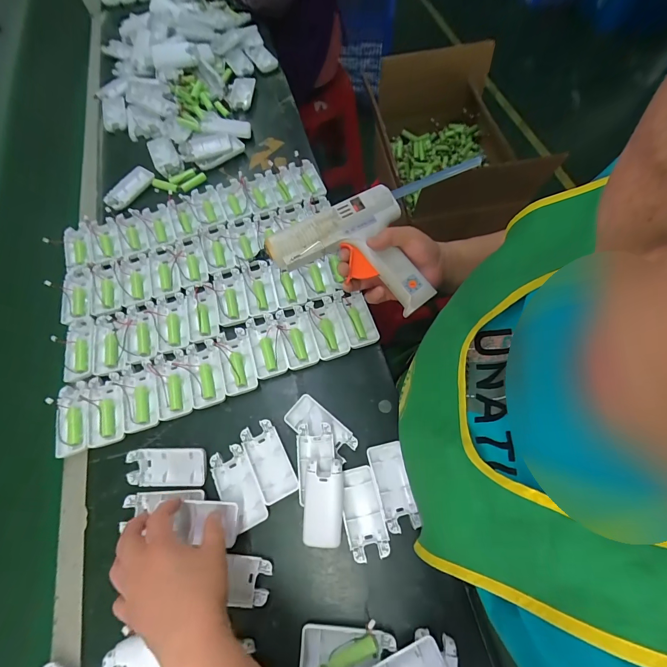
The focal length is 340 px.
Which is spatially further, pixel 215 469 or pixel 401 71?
pixel 401 71

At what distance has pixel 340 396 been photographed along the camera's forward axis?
46.6cm

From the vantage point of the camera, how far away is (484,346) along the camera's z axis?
30.0 cm

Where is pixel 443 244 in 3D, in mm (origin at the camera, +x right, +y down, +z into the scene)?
(136, -110, 422)

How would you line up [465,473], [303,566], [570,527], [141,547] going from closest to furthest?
[570,527] < [465,473] < [141,547] < [303,566]

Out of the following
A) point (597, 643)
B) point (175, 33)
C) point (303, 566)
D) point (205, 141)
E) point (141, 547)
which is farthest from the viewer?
point (175, 33)

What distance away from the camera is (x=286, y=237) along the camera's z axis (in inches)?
15.90

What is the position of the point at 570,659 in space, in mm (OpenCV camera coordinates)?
(122, 167, 174)

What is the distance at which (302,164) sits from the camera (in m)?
0.640

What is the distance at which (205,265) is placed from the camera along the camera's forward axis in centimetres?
55.3

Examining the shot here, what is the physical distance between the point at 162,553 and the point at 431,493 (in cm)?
24.1

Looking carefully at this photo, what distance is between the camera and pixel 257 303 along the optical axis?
0.513 meters

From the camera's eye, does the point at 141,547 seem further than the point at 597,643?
Yes

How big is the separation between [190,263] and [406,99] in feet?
2.308

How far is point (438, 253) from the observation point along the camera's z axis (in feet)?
1.370

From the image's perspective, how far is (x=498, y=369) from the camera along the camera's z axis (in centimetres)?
28.4

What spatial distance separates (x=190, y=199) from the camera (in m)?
0.618

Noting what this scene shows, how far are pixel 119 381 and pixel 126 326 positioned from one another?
0.289 ft

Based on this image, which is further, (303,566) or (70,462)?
(70,462)

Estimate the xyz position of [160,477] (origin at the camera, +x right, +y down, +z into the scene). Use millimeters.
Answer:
(-217, 180, 425)

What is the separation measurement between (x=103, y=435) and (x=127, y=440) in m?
0.030

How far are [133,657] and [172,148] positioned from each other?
76.0cm

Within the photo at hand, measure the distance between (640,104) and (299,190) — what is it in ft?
7.277
